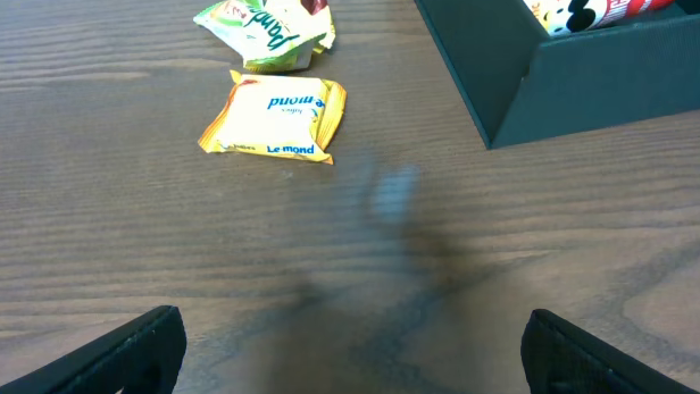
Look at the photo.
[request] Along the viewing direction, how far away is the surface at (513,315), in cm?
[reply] Looks like 17.9 cm.
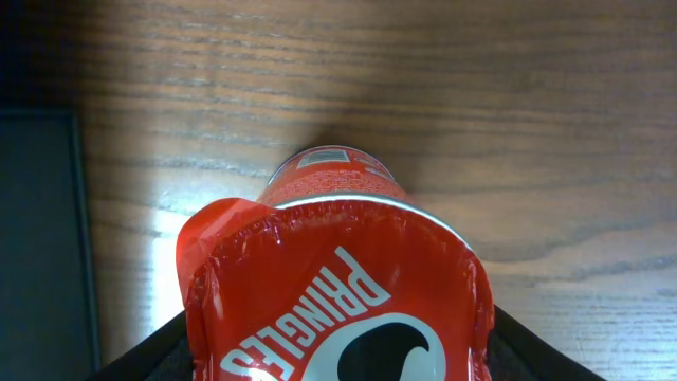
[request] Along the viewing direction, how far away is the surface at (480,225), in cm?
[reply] Looks like 17.1 cm.
